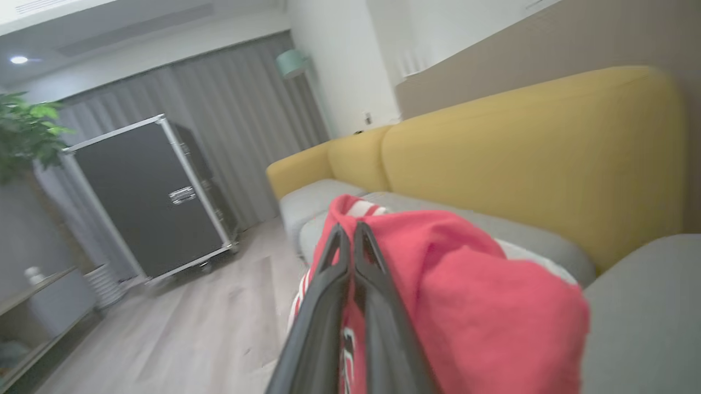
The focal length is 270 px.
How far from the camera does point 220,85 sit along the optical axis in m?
3.07

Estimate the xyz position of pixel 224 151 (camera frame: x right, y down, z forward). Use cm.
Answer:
(-151.9, -68.9, 318.9)

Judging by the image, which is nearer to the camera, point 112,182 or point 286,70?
point 112,182

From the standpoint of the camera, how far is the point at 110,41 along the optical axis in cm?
247.9

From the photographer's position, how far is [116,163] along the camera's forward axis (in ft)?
6.38

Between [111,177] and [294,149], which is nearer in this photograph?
[111,177]

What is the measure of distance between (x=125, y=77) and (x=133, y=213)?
171.5 centimetres

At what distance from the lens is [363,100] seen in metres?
2.20

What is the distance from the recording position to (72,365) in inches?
61.58

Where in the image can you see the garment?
(465, 284)

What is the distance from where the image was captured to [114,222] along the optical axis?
200.2 cm

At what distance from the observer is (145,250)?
6.917ft

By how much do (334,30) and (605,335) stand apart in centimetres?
247.0

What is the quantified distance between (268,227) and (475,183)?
2.52 meters

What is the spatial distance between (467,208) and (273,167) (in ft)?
6.84

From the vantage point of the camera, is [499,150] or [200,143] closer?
[499,150]

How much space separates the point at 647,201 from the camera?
1.919 ft

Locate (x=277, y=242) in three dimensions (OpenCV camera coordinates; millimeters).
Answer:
(-667, 302, 2446)
